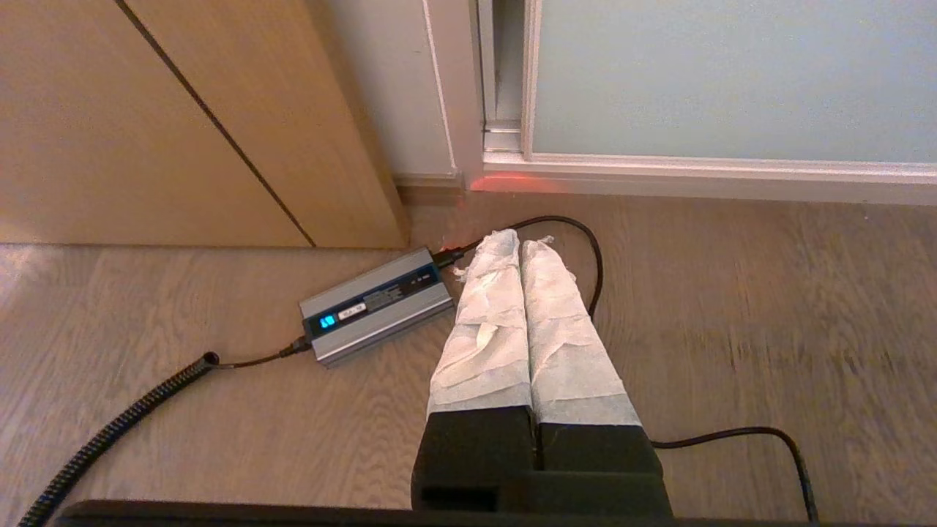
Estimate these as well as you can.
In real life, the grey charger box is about 22 cm long.
